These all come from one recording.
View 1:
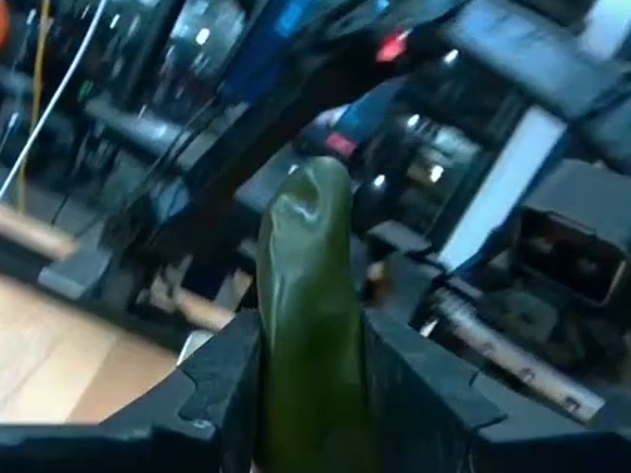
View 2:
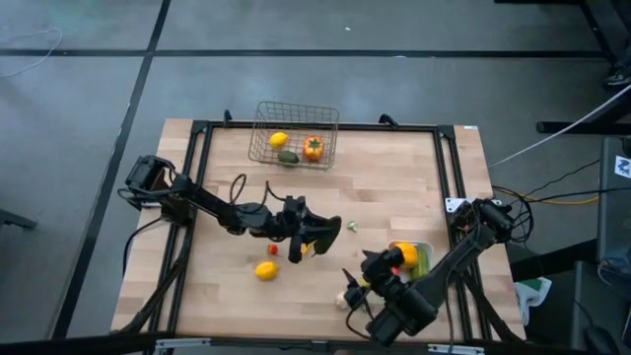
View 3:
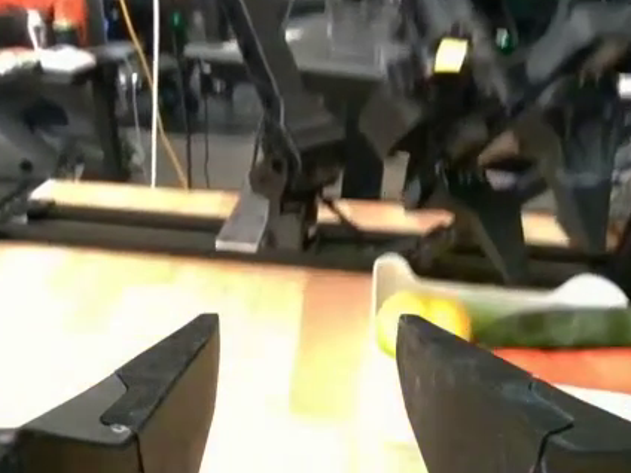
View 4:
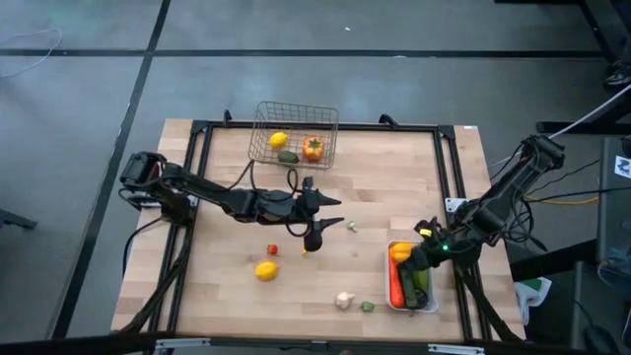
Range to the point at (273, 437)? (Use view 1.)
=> 9.2 cm.
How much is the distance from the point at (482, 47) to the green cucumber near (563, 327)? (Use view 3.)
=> 19.4 cm.
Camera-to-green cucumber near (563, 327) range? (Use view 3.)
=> 34.3 cm.
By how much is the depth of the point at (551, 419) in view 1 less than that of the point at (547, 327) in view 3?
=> 28.3 cm.
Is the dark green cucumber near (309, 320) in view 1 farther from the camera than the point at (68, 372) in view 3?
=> No.
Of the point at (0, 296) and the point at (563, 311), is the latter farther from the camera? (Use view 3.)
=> No.
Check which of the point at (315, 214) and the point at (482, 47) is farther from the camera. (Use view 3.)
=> The point at (315, 214).
